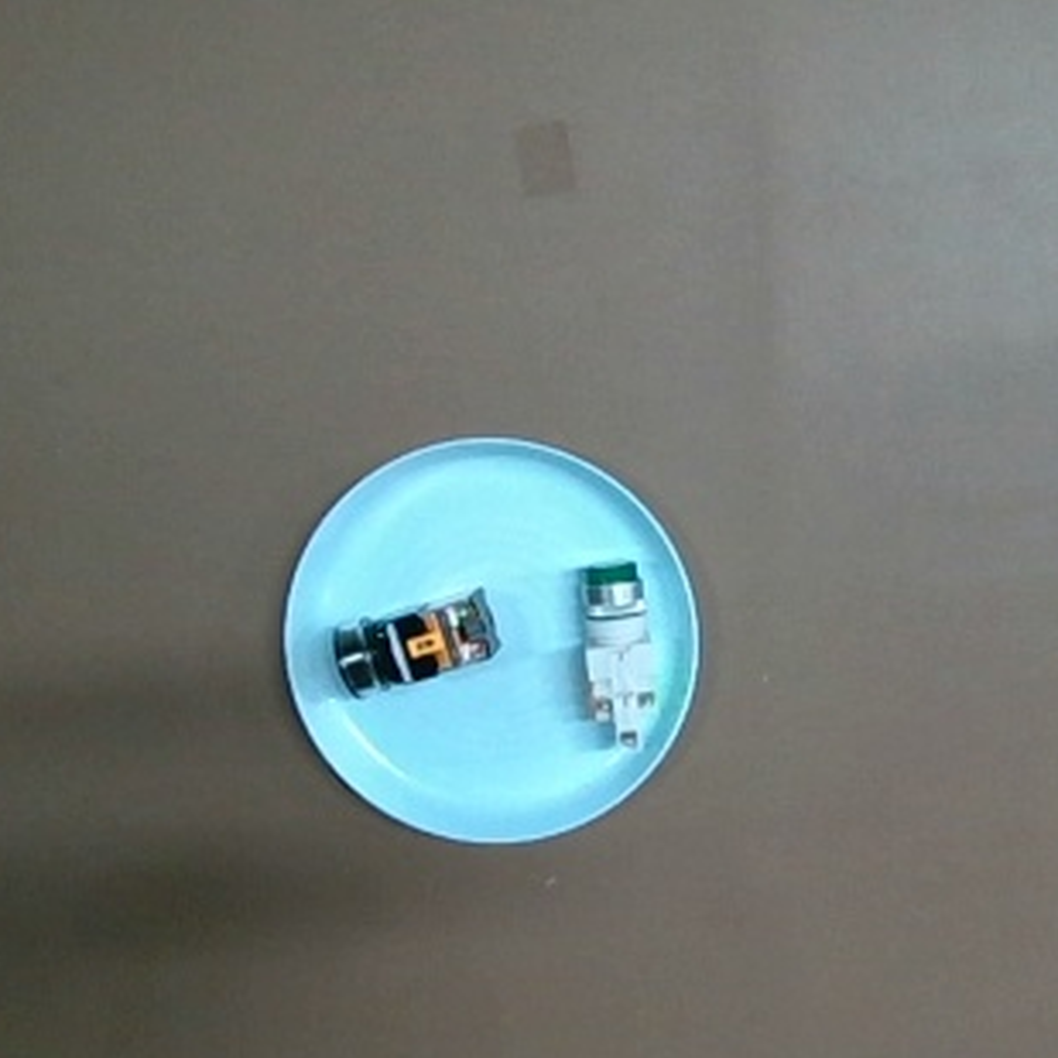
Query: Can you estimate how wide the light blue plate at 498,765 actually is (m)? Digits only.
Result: 0.186
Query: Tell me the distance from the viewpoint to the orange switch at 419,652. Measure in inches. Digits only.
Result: 22.8
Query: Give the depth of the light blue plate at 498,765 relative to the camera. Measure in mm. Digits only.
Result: 615
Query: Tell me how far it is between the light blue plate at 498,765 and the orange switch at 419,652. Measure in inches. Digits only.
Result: 2.8
